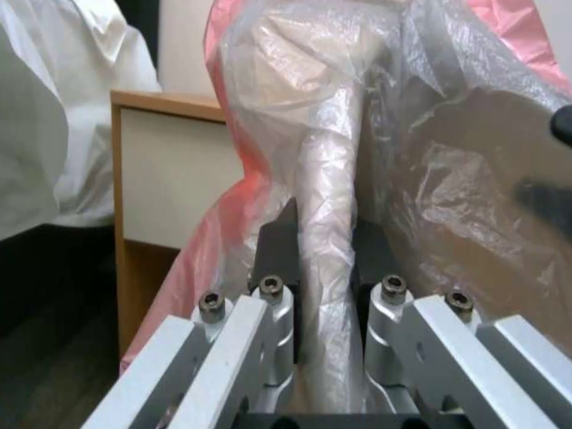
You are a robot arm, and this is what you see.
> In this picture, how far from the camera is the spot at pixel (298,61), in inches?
4.7
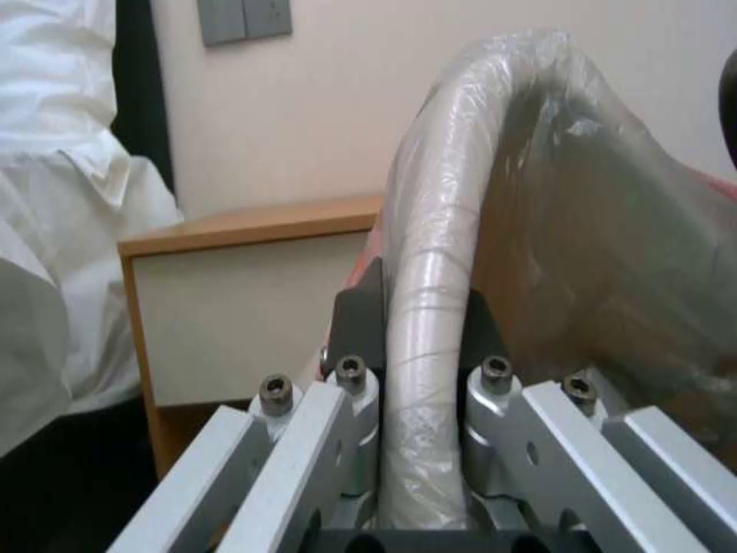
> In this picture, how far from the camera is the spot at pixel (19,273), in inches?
9.4
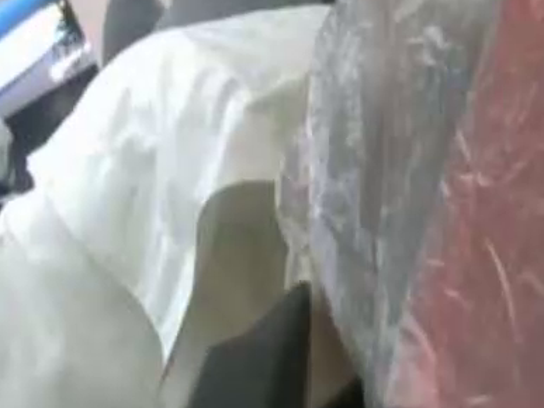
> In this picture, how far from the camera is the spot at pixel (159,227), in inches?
17.6
